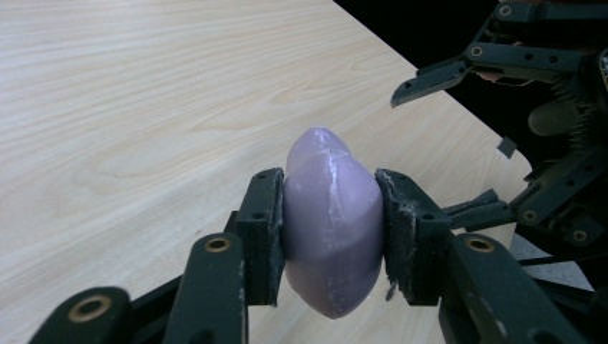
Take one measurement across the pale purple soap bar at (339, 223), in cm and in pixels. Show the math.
True size ≈ 2.7 cm
Edges: (284, 223), (382, 223)
Size in the image = 382 − 284 = 98 px
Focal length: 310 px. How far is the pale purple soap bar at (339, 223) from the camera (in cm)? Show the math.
Distance = focal length × true size / size in the image = 310 × 2.7 / 98 = 8.5 cm
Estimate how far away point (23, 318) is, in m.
0.139
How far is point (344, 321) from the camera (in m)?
0.197
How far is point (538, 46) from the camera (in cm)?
16.3
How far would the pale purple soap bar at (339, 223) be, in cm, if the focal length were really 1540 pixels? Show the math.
Distance = focal length × true size / size in the image = 1540 × 2.7 / 98 = 42.4 cm
